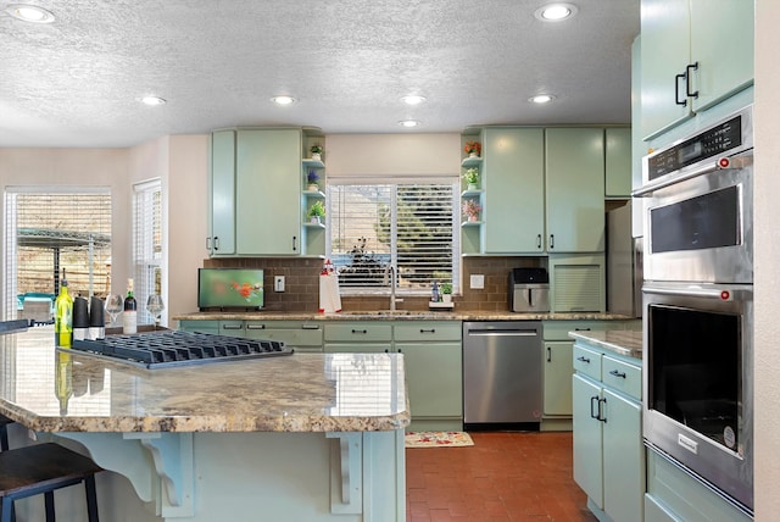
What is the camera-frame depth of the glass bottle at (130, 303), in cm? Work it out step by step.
Edge pixels: (130, 278), (129, 334)
Actual size parallel to the image plane ≈ 25.7 cm
Size in pixels = √((130 − 129)² + (334 − 278)²) = 56 px
Focal length ≈ 590 px
Depth = focal length × actual size / size in pixels = 590 × 25.7 / 56 = 270.8 cm
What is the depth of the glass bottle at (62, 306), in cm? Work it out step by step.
Edge pixels: (64, 273), (63, 347)
Actual size parallel to the image plane ≈ 31.0 cm
Size in pixels = √((64 − 63)² + (347 − 273)²) = 74 px
Depth = focal length × actual size / size in pixels = 590 × 31.0 / 74 = 247.2 cm
